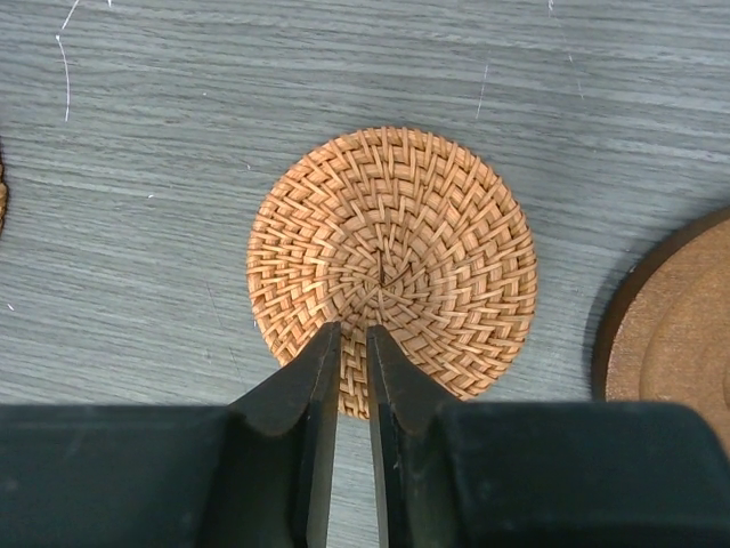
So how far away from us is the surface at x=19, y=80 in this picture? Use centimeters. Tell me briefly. Relative to the camera, the surface at x=19, y=80 sits at a depth of 16.3 cm.
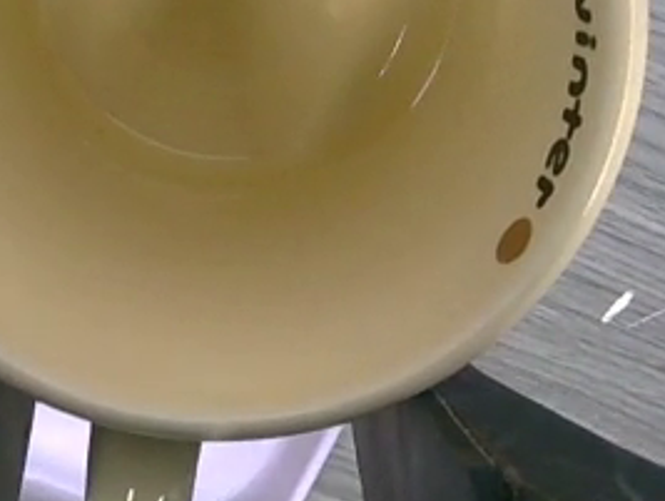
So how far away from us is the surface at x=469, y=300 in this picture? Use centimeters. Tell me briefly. Relative to the camera, the surface at x=469, y=300 sits at a depth of 10.5 cm.
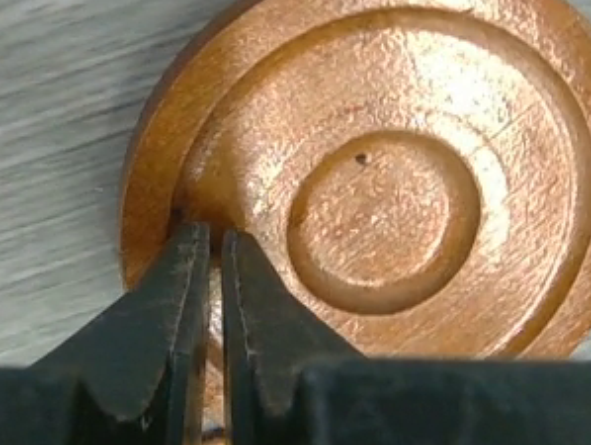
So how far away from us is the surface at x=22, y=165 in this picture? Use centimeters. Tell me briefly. Relative to the camera, the surface at x=22, y=165 sits at a depth of 14.5 cm.
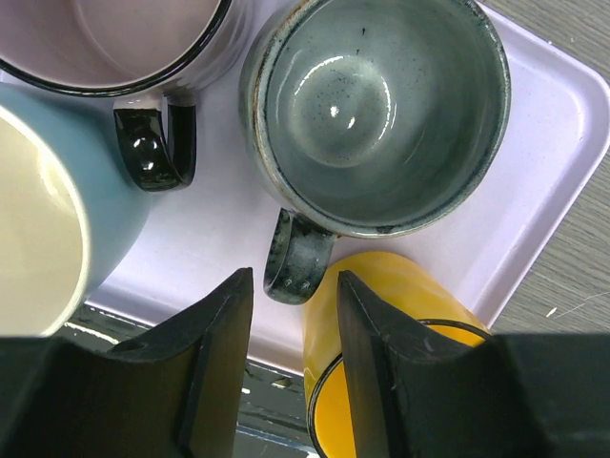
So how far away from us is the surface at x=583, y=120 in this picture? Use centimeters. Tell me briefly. Relative to the camera, the surface at x=583, y=120 sits at a depth of 20.3 cm.
